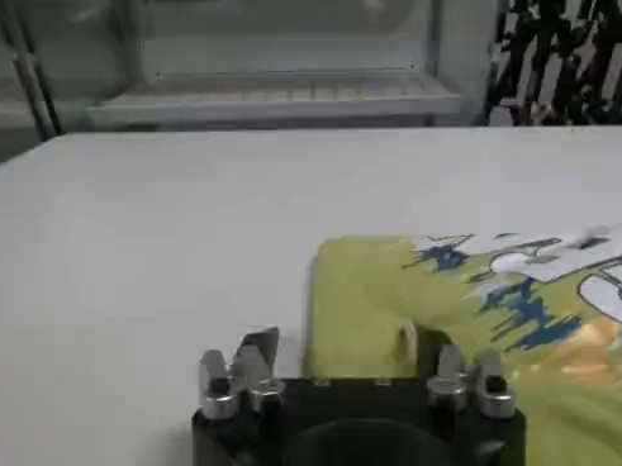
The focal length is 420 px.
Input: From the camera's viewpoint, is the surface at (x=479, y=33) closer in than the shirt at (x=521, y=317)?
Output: no
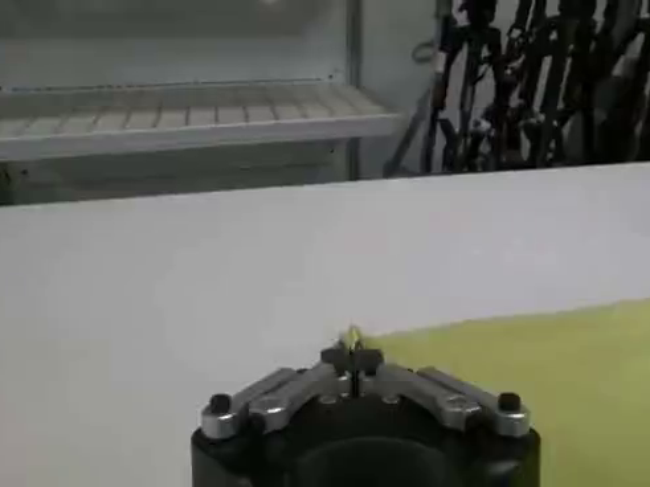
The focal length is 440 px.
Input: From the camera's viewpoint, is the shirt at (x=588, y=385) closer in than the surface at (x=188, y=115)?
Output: yes
